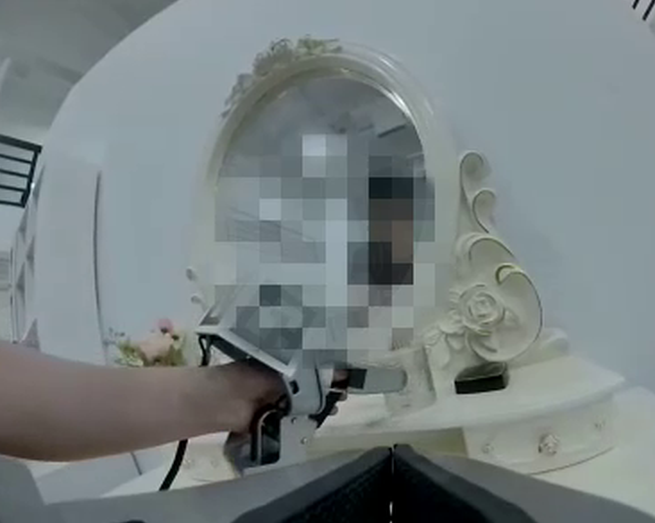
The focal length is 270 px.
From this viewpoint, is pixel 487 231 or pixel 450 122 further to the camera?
pixel 450 122

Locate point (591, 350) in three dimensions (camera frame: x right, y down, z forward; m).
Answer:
(0.380, 0.117, 0.261)

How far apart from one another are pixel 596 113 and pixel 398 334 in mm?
517

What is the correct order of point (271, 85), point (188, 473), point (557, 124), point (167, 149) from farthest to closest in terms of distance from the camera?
point (167, 149)
point (271, 85)
point (188, 473)
point (557, 124)

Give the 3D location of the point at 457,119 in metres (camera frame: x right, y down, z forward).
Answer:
(0.193, -0.236, 0.385)

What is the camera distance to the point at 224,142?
0.613m

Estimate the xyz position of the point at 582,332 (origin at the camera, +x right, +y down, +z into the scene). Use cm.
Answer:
(36.5, 9.0, 27.2)

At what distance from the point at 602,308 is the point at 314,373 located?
420mm

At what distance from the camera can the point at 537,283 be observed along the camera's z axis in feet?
1.004

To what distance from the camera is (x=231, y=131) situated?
2.005ft

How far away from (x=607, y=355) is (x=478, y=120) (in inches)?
16.62

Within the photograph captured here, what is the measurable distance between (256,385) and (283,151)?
0.480 meters

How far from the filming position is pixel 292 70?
557 mm

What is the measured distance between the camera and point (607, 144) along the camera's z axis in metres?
0.292

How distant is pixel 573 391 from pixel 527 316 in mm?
134

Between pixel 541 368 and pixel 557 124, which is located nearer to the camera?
pixel 541 368

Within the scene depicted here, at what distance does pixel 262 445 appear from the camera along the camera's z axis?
19.6 centimetres

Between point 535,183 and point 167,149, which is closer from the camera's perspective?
point 535,183

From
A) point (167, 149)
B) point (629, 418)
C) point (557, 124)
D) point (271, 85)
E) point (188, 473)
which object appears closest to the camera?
point (629, 418)

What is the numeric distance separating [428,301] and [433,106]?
31.5 cm

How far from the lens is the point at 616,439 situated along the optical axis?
0.147 m

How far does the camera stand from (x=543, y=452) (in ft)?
0.551

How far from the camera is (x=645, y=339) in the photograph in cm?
22.7
